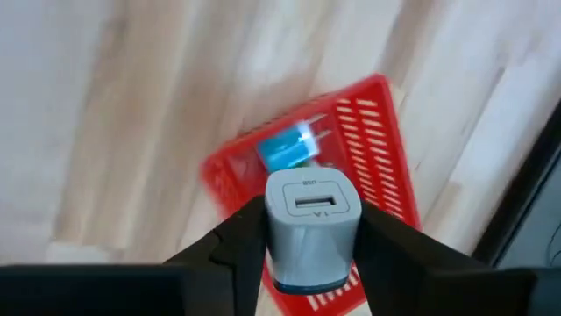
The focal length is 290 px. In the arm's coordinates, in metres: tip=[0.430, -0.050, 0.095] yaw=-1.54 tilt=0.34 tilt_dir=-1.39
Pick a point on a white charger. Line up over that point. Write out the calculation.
White charger: pixel (312, 200)
Going straight down, the gripper lands at: (307, 207)
Gap right in the image ~ -0.006 m
Gap up in the image ~ 0.010 m
Image right, in the arm's axes = (cos(yaw), sin(yaw)) = (cos(-1.54), sin(-1.54)) = (0.031, -1.000)
Image up, in the arm's axes = (-sin(yaw), cos(yaw)) = (1.000, 0.031)
Move = gap right * image right + gap up * image up = -0.006 * (0.031, -1.000) + 0.010 * (1.000, 0.031) = (0.010, 0.006) m
Goal = tip + move = (0.430, -0.050) + (0.010, 0.006) = (0.440, -0.044) m
Length of the move = sqrt(0.010**2 + 0.006**2) = 0.012 m
Lined up already (within 0.02 m)? 0.012 < 0.02, so yes
